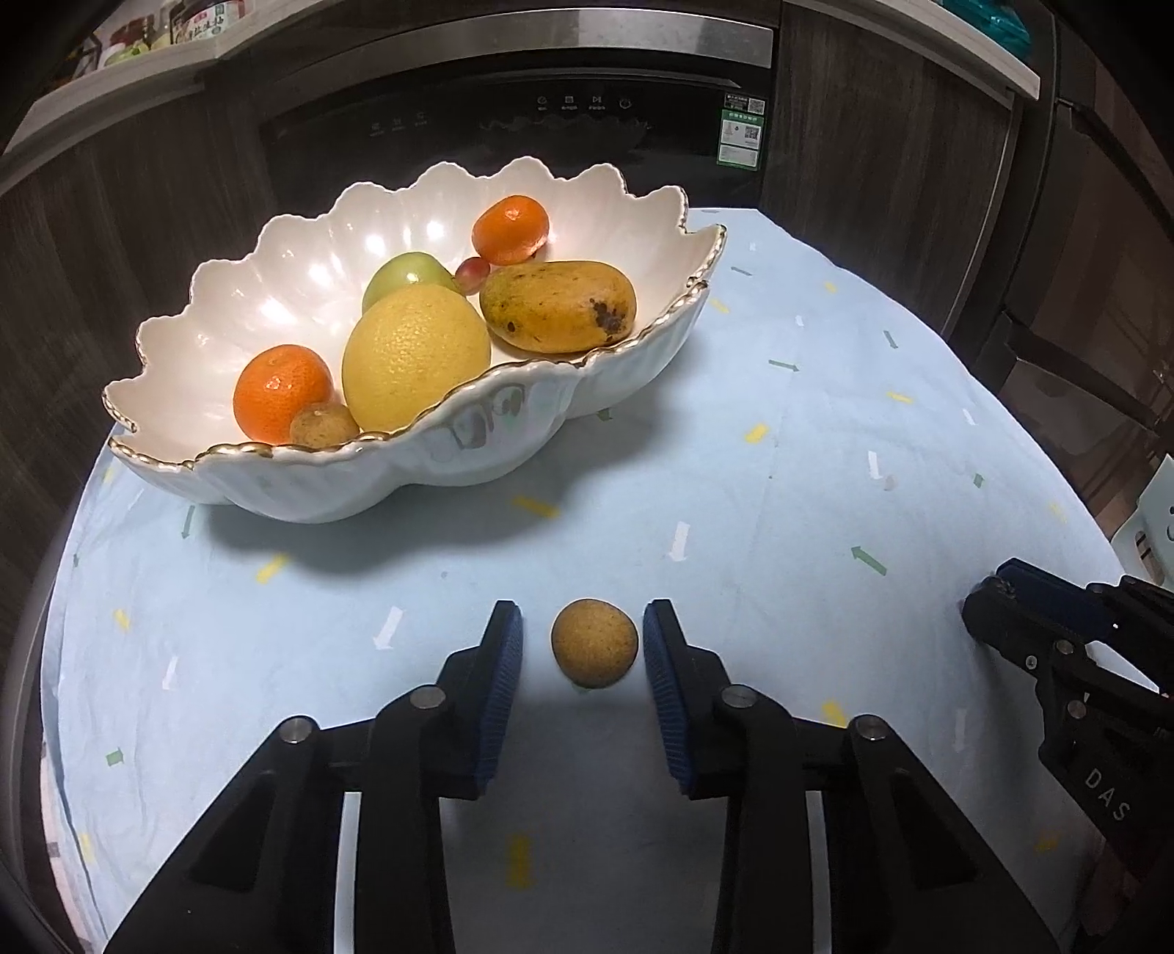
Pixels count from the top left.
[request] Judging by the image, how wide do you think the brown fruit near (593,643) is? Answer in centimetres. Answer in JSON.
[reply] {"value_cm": 2.4}
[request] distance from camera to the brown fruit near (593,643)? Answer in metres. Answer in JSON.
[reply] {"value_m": 0.106}
